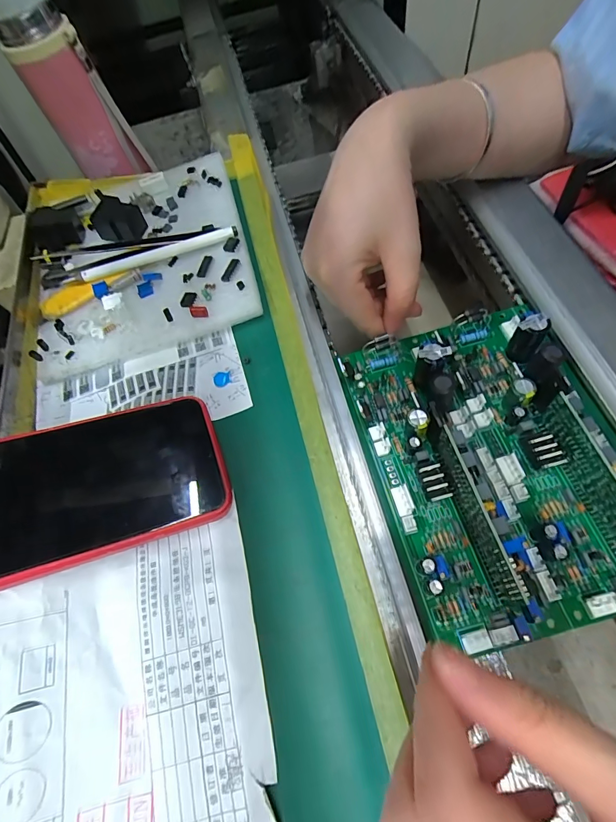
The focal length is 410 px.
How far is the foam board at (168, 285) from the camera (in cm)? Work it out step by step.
Edges: (29, 348), (255, 273)
Real span ~ 17.5 cm
Span in the image = sqrt((255 - 29)**2 + (348 - 273)**2) = 238 px
Distance from the camera = focal length * real span / span in the image = 410 * 17.5 / 238 = 30.1 cm
